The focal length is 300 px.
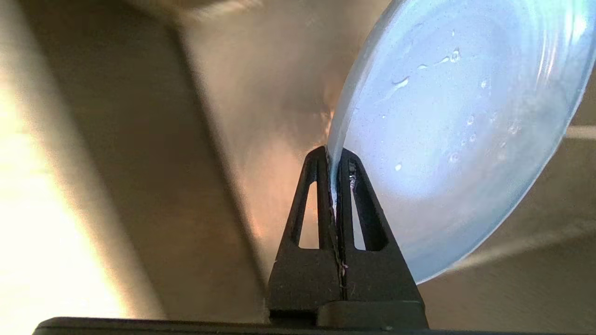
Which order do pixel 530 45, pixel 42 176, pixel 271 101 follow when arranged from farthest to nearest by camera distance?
1. pixel 271 101
2. pixel 530 45
3. pixel 42 176

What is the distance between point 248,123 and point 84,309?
23.8cm

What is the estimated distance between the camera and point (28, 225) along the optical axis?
118 millimetres

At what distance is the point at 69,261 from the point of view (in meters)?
0.124

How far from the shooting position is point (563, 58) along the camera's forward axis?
176 millimetres

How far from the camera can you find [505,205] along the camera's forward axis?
0.214 m

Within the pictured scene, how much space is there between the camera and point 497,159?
205mm

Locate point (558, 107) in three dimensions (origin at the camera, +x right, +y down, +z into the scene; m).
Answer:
(0.167, -0.041, 0.193)

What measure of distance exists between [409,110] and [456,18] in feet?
0.147

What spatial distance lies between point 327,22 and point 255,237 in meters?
0.258

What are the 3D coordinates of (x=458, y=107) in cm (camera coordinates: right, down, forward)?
(9.1, -3.6, 17.1)

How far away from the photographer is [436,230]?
0.205 meters

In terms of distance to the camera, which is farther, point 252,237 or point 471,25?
point 252,237

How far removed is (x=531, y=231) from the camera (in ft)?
1.348

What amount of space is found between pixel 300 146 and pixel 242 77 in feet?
0.328

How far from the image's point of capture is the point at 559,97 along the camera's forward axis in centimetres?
19.0

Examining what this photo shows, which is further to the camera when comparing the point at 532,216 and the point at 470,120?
the point at 532,216

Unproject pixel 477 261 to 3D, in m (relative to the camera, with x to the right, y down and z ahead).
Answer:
(0.241, 0.122, 0.405)

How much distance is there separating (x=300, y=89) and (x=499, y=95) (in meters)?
0.203

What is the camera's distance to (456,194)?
0.205 m

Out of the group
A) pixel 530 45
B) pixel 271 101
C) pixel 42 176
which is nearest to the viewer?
pixel 42 176

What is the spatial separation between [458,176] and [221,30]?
0.837 feet

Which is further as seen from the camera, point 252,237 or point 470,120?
point 252,237
